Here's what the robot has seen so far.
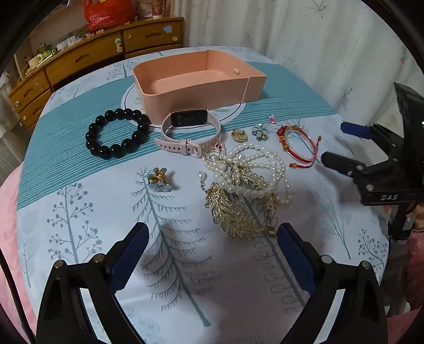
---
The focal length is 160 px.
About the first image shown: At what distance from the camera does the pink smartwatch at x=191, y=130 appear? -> 190 millimetres
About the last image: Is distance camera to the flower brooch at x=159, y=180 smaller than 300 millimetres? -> yes
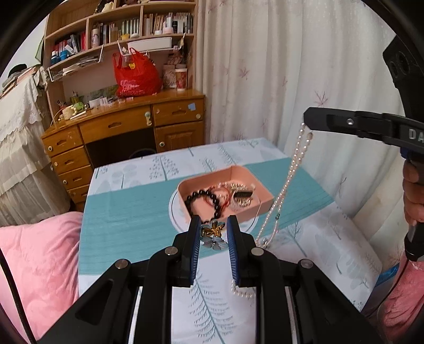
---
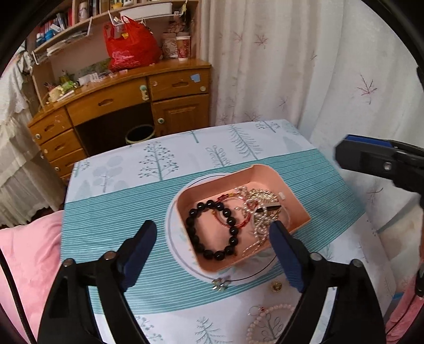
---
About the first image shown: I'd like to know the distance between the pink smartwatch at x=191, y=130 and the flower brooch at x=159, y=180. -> 82 millimetres
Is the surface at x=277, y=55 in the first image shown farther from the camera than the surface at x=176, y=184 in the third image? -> yes
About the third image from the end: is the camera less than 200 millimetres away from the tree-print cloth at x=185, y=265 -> yes
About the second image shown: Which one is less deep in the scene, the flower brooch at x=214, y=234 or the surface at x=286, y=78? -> the flower brooch at x=214, y=234
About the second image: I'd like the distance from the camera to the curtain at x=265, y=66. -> 506 millimetres
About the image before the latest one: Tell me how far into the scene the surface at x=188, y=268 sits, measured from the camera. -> 70 millimetres
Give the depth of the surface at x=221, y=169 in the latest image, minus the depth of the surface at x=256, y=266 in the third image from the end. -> 204 millimetres
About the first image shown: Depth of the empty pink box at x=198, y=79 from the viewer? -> 252 millimetres
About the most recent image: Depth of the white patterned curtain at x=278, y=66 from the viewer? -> 430 millimetres
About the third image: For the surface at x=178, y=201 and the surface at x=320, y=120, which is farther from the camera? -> the surface at x=320, y=120
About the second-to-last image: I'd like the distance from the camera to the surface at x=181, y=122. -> 1003 millimetres
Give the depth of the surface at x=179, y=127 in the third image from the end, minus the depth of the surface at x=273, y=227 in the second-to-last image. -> -130 millimetres
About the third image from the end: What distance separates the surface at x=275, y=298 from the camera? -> 110 millimetres
